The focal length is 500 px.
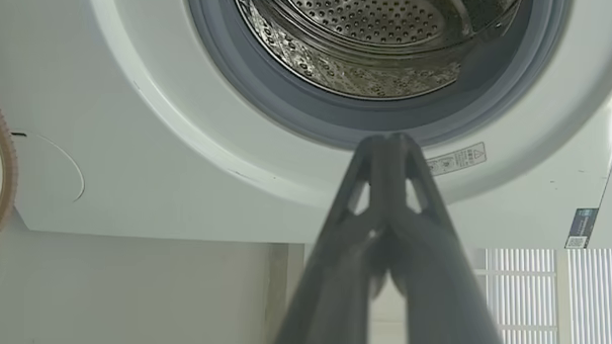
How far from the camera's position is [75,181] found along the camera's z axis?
63.0 centimetres

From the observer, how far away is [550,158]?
0.484m

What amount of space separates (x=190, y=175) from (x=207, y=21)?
0.608ft

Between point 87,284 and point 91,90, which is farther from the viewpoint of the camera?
point 87,284

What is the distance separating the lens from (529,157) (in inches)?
19.64

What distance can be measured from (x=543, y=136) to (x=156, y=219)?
46.4 cm

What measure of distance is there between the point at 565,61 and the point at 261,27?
1.023 ft

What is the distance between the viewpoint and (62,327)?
2.751ft

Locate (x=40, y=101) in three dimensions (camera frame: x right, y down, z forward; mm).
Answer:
(-273, -75, 558)

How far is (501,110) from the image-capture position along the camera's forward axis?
0.480m

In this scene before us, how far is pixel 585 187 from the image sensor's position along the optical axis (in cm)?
50.4

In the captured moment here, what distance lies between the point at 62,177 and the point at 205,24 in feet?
0.912

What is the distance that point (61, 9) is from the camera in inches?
18.85

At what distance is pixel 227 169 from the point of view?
1.886ft

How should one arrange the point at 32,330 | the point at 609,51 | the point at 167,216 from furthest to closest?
the point at 32,330 → the point at 167,216 → the point at 609,51

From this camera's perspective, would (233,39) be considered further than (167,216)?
No

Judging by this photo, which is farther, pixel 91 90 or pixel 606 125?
pixel 91 90

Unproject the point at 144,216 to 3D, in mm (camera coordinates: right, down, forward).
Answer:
(-194, 51, 650)

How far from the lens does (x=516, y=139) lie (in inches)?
19.50

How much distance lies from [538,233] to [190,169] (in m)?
0.405

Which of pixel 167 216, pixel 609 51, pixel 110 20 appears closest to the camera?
pixel 609 51

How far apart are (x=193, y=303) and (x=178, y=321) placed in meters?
0.079

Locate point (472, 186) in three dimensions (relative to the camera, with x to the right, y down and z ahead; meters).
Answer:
(0.185, 0.018, 0.539)
